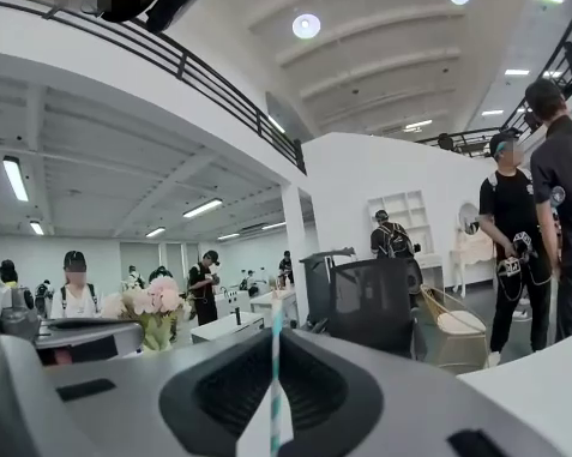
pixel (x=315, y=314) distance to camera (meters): 2.42
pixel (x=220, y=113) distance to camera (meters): 1.90
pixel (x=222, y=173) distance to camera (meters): 3.01
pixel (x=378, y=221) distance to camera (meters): 3.05
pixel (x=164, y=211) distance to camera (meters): 4.09
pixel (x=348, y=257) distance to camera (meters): 2.50
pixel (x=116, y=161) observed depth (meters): 1.90
